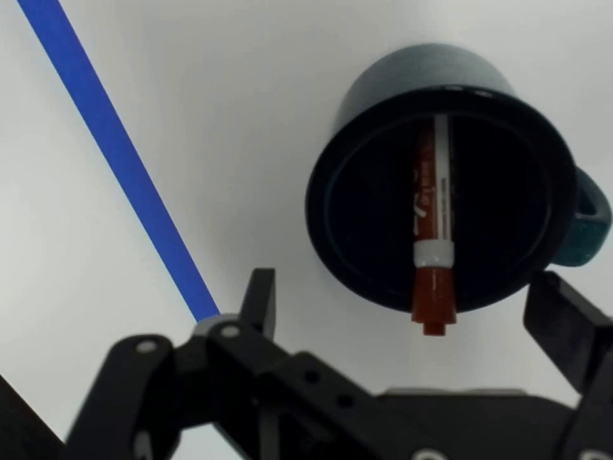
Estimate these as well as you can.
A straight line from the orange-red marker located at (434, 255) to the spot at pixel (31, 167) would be 11 inches long.
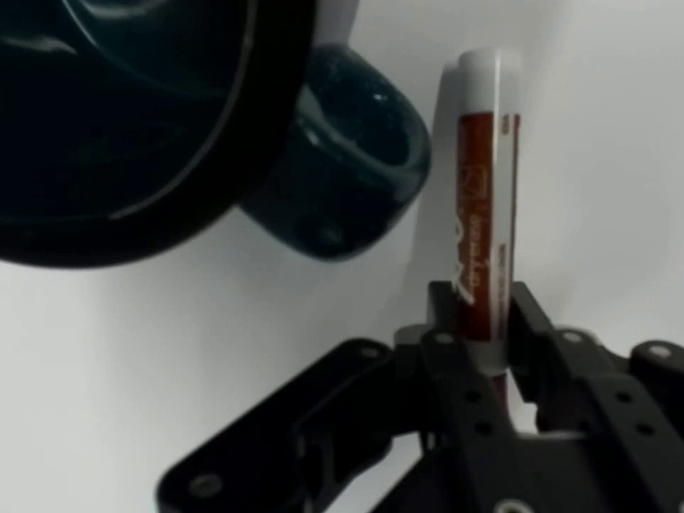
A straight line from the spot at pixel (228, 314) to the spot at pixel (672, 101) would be 7 inches long.
